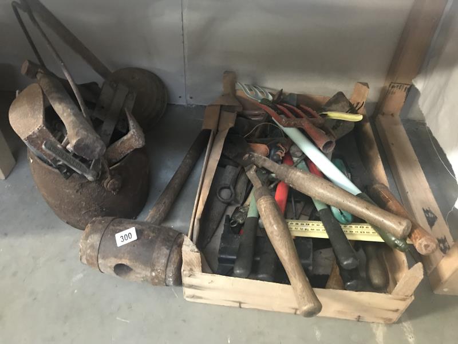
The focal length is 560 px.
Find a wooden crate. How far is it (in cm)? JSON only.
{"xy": [283, 292], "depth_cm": 97.0}
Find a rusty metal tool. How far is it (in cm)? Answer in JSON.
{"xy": [318, 188], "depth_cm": 99.2}
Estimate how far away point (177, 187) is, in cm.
121.2
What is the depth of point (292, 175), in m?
1.038
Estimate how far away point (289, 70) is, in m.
1.393
